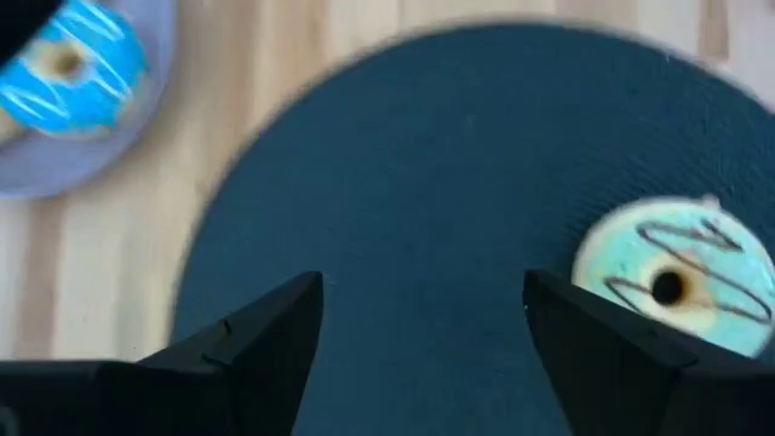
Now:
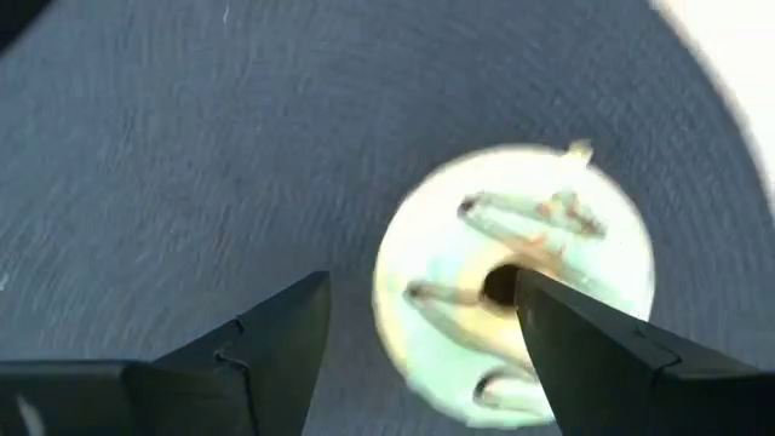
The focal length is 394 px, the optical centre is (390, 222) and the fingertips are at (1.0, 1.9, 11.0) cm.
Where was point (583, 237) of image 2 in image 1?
[724, 250]
